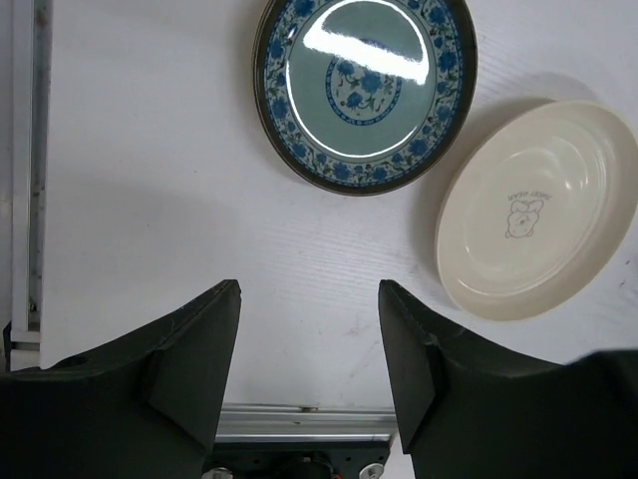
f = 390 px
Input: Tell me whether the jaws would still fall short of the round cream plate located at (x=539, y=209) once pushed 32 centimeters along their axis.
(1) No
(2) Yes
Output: 1
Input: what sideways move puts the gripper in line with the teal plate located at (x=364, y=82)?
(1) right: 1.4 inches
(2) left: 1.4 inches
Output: 1
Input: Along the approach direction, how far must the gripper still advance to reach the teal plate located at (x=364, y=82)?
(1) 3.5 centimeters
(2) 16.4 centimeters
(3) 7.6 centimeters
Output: 2
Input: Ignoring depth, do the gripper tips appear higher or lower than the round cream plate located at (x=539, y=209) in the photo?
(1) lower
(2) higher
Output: 1
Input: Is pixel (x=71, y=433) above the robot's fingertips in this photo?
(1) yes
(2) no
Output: 2
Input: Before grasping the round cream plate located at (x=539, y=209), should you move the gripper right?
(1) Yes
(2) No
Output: 1
